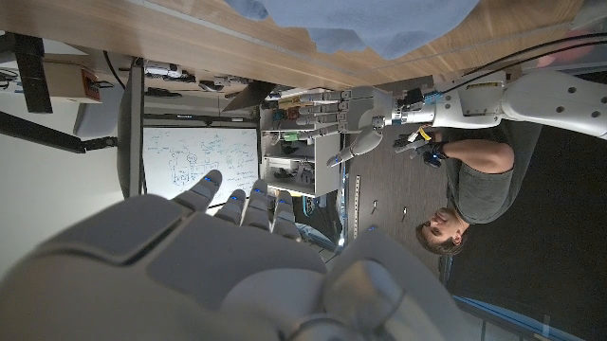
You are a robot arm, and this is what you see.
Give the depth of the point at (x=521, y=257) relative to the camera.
53.9 in

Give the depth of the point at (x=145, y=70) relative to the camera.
27.3 in

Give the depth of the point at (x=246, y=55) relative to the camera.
20.2 in

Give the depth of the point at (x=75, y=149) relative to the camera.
25.5 in

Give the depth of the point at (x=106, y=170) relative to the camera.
69.8 in

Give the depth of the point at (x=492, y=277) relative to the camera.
58.4 in

